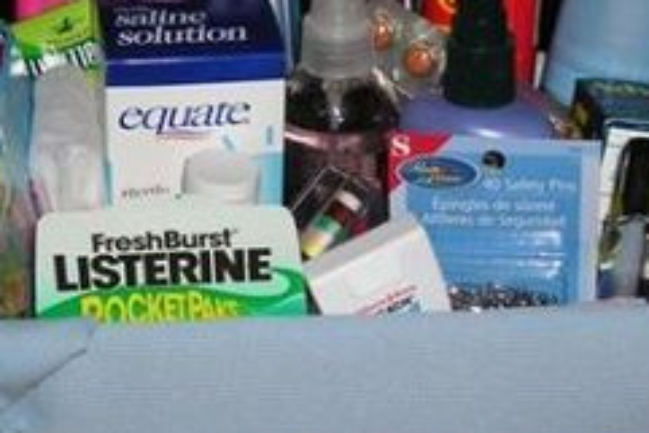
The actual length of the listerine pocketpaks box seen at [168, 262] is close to 96 mm.
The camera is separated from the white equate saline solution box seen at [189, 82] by 829 mm.
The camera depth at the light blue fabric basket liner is 790 mm.
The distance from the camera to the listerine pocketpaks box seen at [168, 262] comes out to 805 mm.
